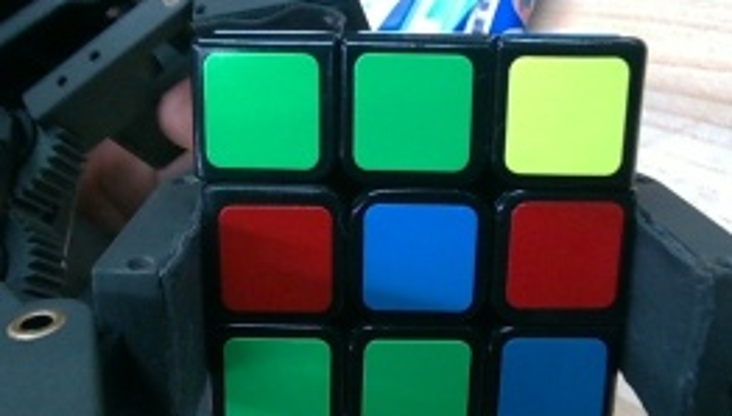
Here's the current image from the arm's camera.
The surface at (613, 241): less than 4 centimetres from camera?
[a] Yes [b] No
[b] No
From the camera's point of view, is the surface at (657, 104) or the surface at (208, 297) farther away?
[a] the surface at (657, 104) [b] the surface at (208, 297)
[a] the surface at (657, 104)
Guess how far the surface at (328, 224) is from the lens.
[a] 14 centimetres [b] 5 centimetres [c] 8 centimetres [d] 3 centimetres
[c] 8 centimetres
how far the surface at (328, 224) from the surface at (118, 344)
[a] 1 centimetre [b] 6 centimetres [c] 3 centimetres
[c] 3 centimetres
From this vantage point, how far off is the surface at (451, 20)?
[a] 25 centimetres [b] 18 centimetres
[a] 25 centimetres
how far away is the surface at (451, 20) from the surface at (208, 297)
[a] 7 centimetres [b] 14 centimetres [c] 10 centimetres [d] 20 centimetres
[d] 20 centimetres
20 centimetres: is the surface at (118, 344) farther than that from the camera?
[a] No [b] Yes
[a] No
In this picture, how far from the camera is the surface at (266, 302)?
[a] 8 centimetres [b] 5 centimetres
[a] 8 centimetres
